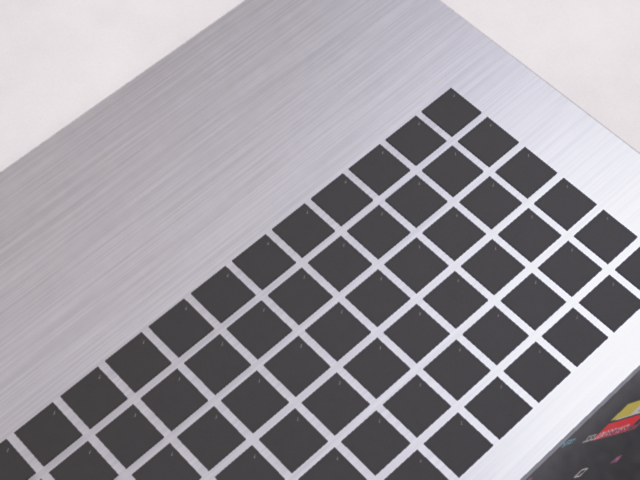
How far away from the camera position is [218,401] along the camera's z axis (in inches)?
17.44

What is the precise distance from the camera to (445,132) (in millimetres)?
499

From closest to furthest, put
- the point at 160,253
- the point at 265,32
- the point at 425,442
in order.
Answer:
the point at 425,442 → the point at 160,253 → the point at 265,32

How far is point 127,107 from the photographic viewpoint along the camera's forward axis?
1.663 ft

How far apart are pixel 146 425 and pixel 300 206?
0.099 meters

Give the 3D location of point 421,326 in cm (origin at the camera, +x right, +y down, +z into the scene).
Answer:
(3.5, 3.0, 45.5)

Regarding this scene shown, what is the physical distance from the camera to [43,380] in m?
0.448

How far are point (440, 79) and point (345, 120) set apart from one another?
41 millimetres

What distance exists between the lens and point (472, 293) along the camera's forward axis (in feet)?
1.515

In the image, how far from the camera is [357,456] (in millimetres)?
431

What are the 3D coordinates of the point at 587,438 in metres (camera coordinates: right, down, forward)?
(0.081, 0.060, 0.404)

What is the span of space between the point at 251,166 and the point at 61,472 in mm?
133

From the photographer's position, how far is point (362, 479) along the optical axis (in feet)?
1.401

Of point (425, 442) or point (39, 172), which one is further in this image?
point (39, 172)

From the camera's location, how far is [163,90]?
511 mm

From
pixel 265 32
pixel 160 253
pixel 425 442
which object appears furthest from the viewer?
pixel 265 32

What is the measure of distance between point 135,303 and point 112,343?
17 mm

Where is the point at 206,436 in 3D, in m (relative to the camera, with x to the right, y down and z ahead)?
(-0.037, 0.064, 0.436)

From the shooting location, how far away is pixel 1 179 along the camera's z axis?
1.610 ft

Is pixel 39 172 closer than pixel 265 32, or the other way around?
pixel 39 172

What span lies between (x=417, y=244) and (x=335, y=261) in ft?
0.098

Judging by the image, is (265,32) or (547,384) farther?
(265,32)

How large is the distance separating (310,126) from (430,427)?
12.9 centimetres
